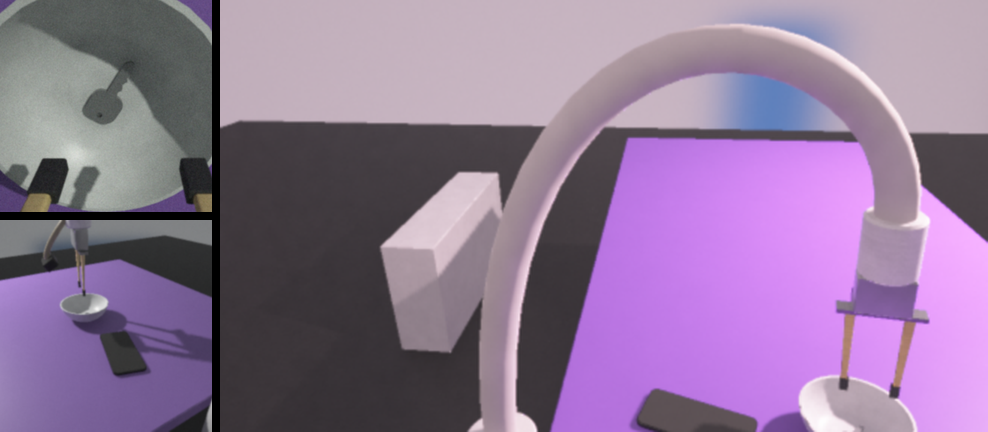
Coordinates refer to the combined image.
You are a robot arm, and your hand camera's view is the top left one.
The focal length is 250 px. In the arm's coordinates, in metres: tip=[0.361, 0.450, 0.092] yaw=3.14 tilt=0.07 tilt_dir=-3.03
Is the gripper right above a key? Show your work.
Key: pixel (109, 97)
Going straight down, the gripper lands at: (120, 91)
Offset right in the picture ≈ -0.007 m
Offset up in the picture ≈ -0.004 m
Picture right, in the arm's axes = (cos(yaw), sin(yaw)) = (cos(3.14), sin(3.14)) = (-1.000, 0.002)
Picture up, in the arm's axes = (-sin(yaw), cos(yaw)) = (-0.002, -1.000)
Move = offset right × picture right + offset up × picture up = -0.007 × (-1.000, 0.002) + (-0.004) × (-0.002, -1.000) = (0.007, 0.004) m
New position = tip + move = (0.361, 0.450) + (0.007, 0.004) = (0.368, 0.454) m
Distance to move = √(0.007² + 0.004²) = 0.008 m
Lined up (within 0.02 m)? 0.008 < 0.02, so yes
